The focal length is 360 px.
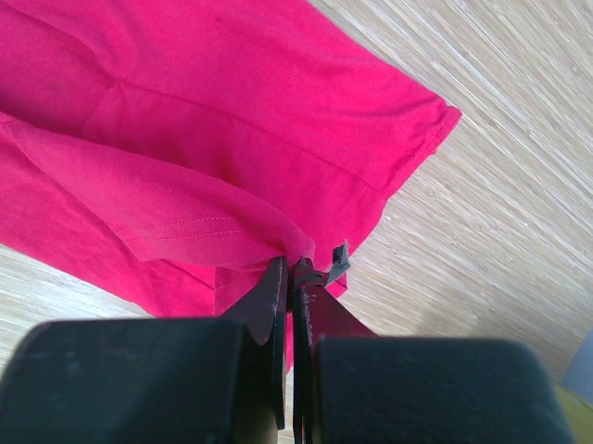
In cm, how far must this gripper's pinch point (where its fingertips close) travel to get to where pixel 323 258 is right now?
13.7

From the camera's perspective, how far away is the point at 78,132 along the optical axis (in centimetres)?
21.4

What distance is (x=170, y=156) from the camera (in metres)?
0.23

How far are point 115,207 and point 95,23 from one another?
0.353ft

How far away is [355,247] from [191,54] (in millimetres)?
181

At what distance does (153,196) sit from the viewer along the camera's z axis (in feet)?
0.59

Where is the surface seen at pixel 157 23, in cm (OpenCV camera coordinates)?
(-8.4, -11.8, 21.4)

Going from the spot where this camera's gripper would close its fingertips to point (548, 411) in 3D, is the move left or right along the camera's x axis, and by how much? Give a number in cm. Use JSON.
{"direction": "right", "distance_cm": 2.4}

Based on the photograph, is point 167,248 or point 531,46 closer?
point 167,248

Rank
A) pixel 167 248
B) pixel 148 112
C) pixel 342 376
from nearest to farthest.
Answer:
pixel 342 376, pixel 167 248, pixel 148 112

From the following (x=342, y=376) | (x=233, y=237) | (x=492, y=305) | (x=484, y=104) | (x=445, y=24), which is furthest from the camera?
(x=492, y=305)

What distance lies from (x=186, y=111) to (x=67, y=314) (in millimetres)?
155

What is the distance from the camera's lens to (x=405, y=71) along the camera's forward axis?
28.0 centimetres

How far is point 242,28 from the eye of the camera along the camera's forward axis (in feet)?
0.75

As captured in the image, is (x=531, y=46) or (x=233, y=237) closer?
(x=233, y=237)

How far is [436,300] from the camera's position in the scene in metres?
0.34

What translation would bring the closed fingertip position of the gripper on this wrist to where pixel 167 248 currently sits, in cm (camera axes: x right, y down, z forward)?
(-6.6, -0.4, 4.1)

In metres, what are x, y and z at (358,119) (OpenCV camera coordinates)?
(0.044, -0.075, 0.265)

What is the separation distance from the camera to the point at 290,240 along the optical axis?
15.2cm

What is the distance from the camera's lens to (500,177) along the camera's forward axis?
0.34m

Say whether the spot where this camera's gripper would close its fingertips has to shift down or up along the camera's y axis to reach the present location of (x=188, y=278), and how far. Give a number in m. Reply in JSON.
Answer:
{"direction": "down", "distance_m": 0.022}

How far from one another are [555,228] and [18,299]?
0.47m

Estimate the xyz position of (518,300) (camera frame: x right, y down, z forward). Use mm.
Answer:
(233, 83, 380)

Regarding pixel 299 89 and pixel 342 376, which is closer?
pixel 342 376

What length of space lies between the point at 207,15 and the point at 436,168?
0.21 m

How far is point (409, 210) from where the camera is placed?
0.31m
